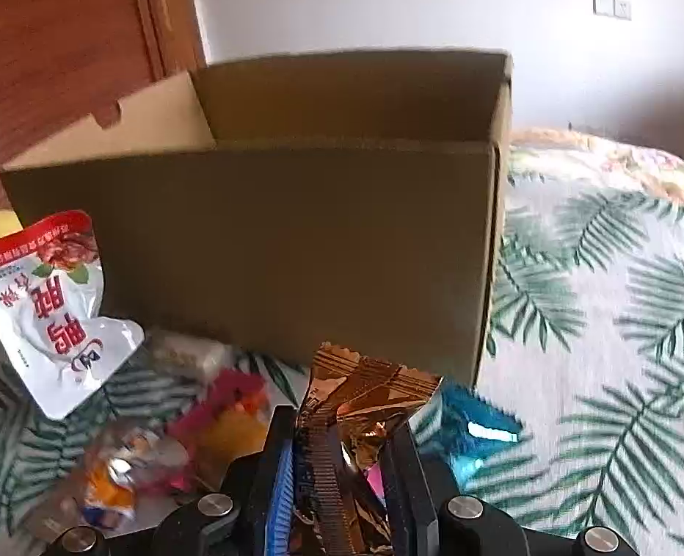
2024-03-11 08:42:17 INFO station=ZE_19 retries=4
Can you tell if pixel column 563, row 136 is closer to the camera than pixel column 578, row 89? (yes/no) Yes
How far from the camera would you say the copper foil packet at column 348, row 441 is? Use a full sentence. The camera sees the copper foil packet at column 348, row 441 at a depth of 101mm.
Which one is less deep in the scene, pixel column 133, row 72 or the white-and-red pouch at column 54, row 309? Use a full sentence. In this photo, of pixel column 133, row 72 and the white-and-red pouch at column 54, row 309, the one closer to the camera is the white-and-red pouch at column 54, row 309.
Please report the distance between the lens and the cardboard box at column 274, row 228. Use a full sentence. The distance from the camera to the cardboard box at column 274, row 228 is 183mm.
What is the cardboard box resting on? The box is resting on a white cloth with a green leaf pattern.
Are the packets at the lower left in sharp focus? No, they look blurry
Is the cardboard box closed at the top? No, it's open
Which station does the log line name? ZE_19
